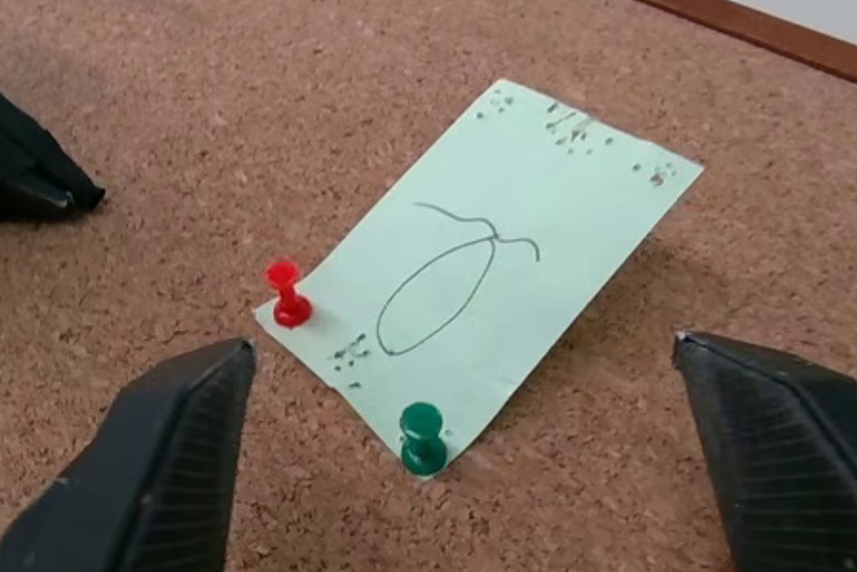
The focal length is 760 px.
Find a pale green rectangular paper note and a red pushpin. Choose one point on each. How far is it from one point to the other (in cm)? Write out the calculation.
Pale green rectangular paper note: pixel (460, 282), depth ≈ 14.3 cm
Red pushpin: pixel (293, 310), depth ≈ 14.7 cm
Difference in the image plane ≈ 3.3 cm
Depth difference = 14.7 - 14.3 = 0.4 cm
Straight-line distance = √(difference in the image plane² + depth difference²) = √(3.3² + 0.4²) = 3.3 cm
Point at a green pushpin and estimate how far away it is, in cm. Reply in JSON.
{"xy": [425, 454], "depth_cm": 12.2}
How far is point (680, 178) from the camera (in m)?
0.136
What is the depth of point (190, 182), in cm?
17.7
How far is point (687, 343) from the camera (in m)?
0.105
